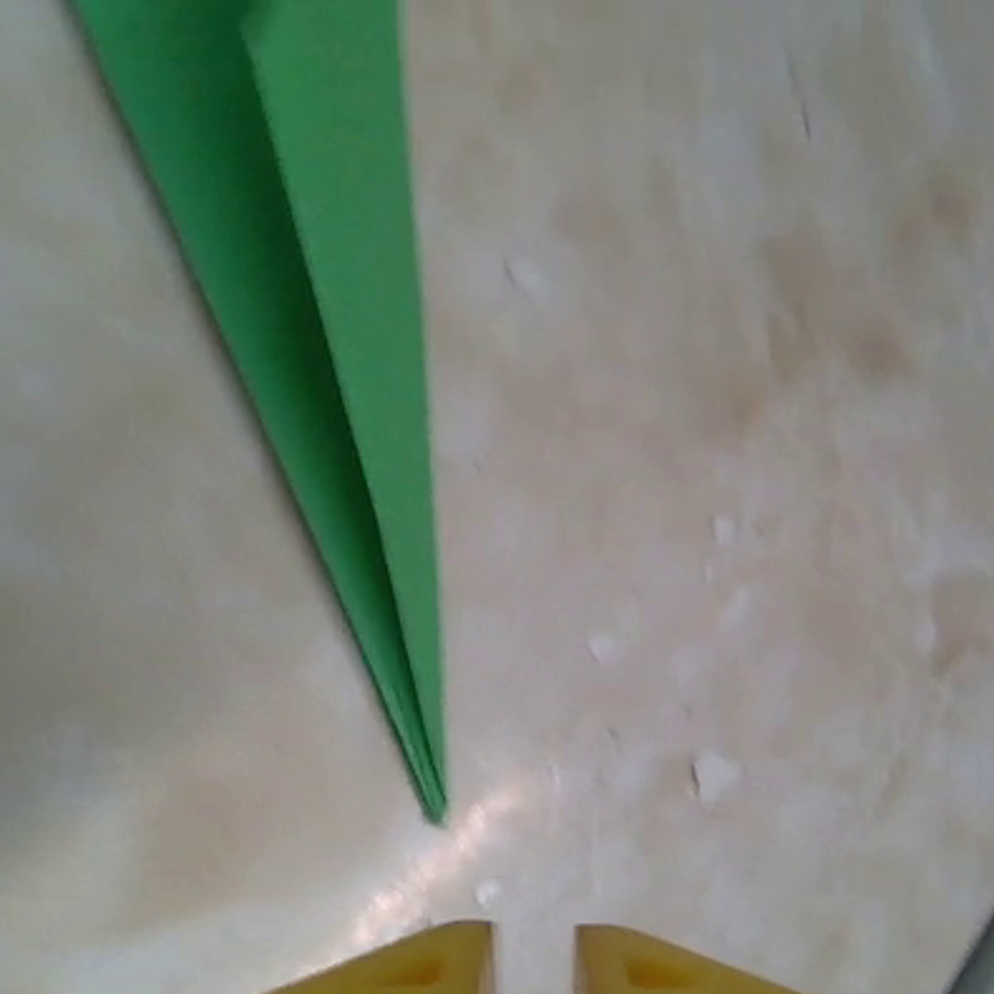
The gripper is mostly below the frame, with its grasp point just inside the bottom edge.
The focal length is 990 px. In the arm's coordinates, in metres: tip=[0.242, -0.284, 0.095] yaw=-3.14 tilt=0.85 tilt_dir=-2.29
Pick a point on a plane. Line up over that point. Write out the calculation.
Plane: at (330, 330)
Where the gripper would land: (226, 884)
Offset right in the image ≈ 0.003 m
Offset up in the image ≈ 0.086 m
Image right, in the arm's axes = (cos(yaw), sin(yaw)) = (cos(-3.14), sin(-3.14)) = (-1.000, -0.002)
Image up, in the arm's axes = (-sin(yaw), cos(yaw)) = (0.002, -1.000)
Move = offset right · image right + offset up · image up = 0.003 · (-1.000, -0.002) + 0.086 · (0.002, -1.000) = (-0.003, -0.086) m
Goal = tip + move = (0.242, -0.284) + (-0.003, -0.086) = (0.239, -0.370) m
Length of the move = √((-0.003)² + (-0.086)²) = 0.086 m
Lined up to begin with (within 0.02 m)? 0.086 ≥ 0.02, so no
